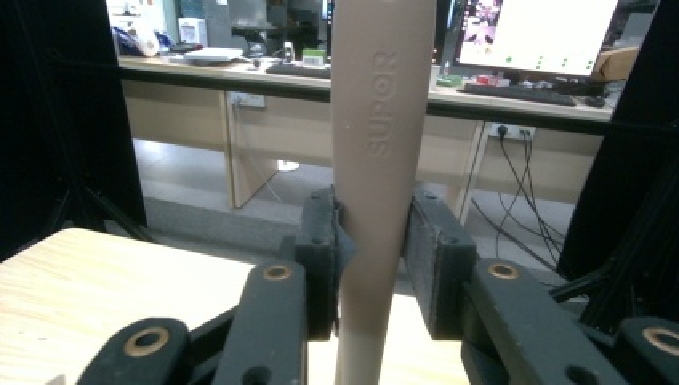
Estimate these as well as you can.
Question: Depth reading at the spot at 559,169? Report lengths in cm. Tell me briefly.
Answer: About 137.3cm.

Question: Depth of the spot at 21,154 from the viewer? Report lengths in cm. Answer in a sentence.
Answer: It's 119.1cm away.

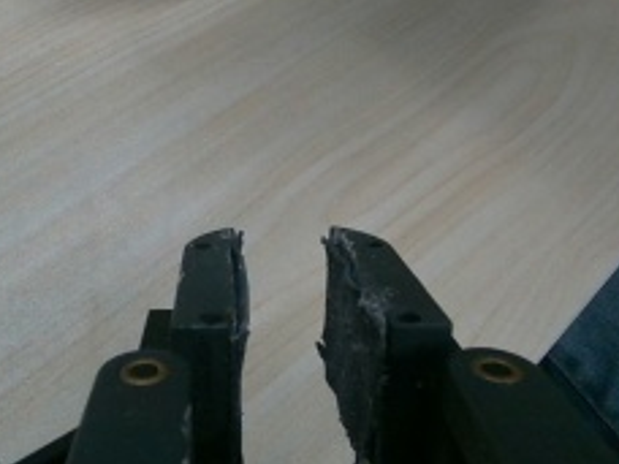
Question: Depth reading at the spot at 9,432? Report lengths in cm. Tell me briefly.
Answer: About 12.1cm.

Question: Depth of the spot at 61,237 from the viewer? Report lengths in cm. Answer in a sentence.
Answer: It's 14.1cm away.

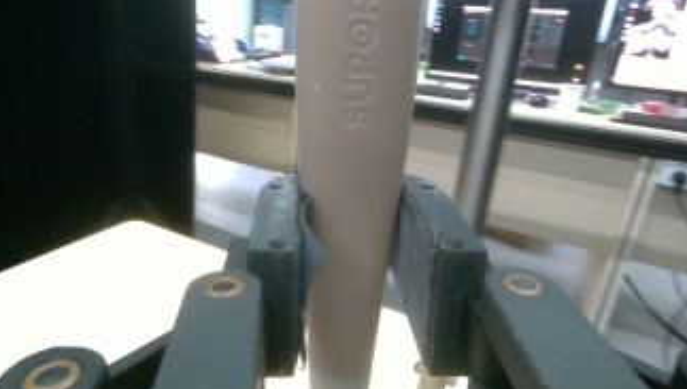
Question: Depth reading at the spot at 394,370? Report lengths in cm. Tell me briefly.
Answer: About 49.4cm.

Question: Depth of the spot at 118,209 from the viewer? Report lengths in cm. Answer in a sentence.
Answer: It's 155.3cm away.

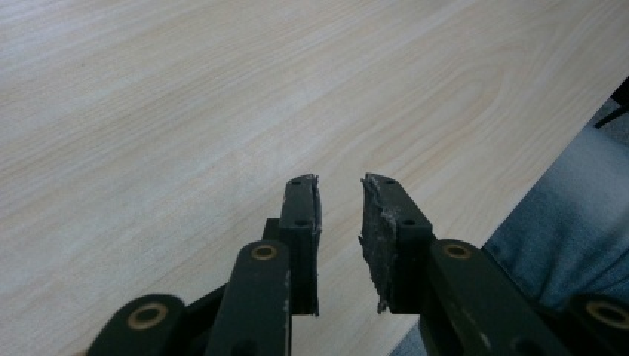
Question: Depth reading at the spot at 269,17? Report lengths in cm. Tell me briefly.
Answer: About 18.4cm.

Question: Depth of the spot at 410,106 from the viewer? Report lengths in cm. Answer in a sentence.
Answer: It's 18.2cm away.

